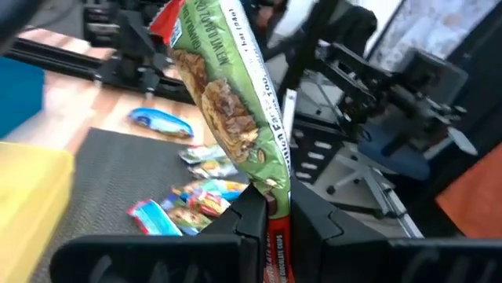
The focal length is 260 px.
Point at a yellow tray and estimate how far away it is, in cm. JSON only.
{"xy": [35, 167], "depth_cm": 32.2}
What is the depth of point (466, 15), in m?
1.774
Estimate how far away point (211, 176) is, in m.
0.440
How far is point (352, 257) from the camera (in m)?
0.045
